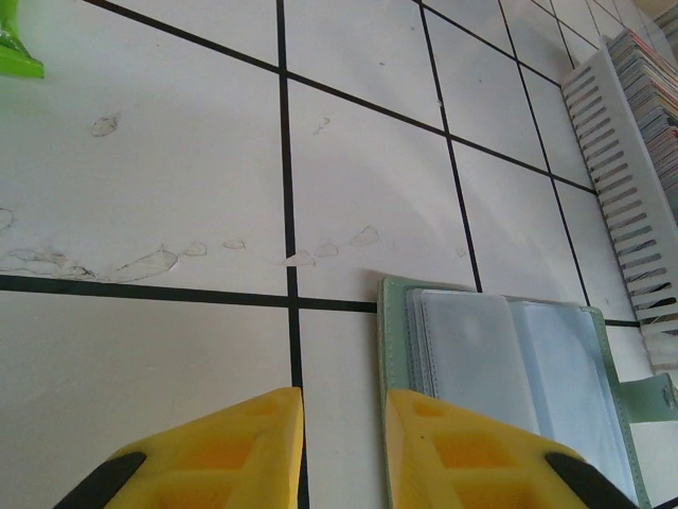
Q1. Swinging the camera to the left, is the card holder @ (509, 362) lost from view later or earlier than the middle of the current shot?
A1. earlier

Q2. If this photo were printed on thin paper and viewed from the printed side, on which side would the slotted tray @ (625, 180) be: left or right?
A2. right

